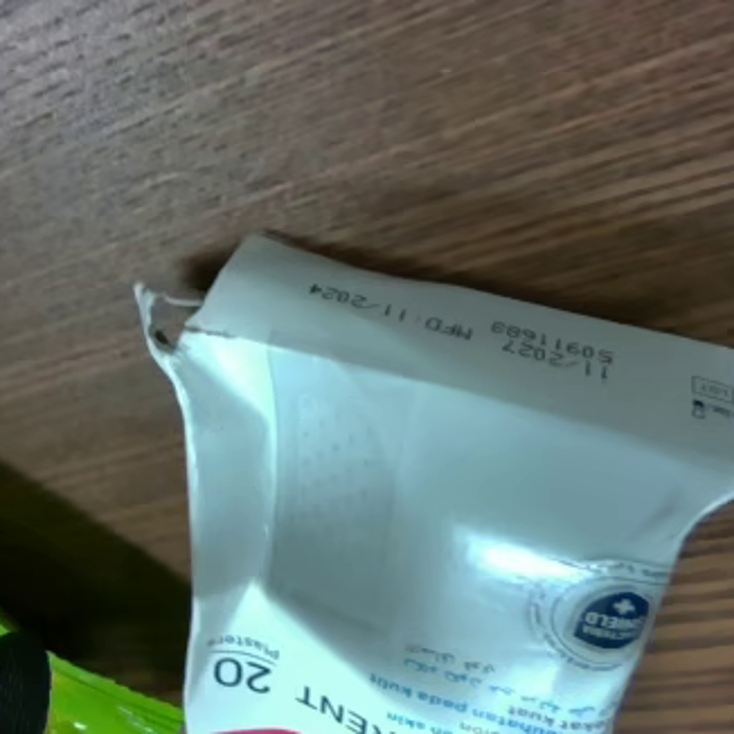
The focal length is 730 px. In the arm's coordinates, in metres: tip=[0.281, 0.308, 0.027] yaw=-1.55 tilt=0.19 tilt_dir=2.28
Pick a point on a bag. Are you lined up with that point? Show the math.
Bag: pixel (471, 449)
Going straight down, the gripper lands at: (410, 590)
Gap right in the image: about 0.008 m
Gap up in the image: about 0.026 m
Image right, in the arm's axes = (cos(yaw), sin(yaw)) = (cos(-1.55), sin(-1.55)) = (0.021, -1.000)
Image up, in the arm's axes = (-sin(yaw), cos(yaw)) = (1.000, 0.021)
Move = gap right * image right + gap up * image up = 0.008 * (0.021, -1.000) + 0.026 * (1.000, 0.021) = (0.026, -0.007) m
New position = tip + move = (0.281, 0.308) + (0.026, -0.007) = (0.307, 0.301) m
Distance to move = sqrt(0.026^2 + (-0.007)^2) = 0.027 m
Lined up (within 0.02 m)? 0.027 >= 0.02, so no
